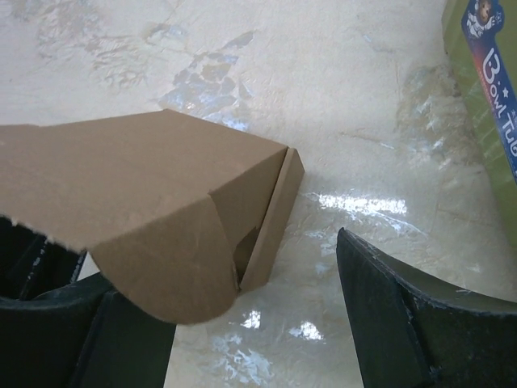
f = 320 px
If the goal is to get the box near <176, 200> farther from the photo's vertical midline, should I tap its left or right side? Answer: right
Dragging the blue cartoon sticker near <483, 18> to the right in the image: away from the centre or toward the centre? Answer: away from the centre
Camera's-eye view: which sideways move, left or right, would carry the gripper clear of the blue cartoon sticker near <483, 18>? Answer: left
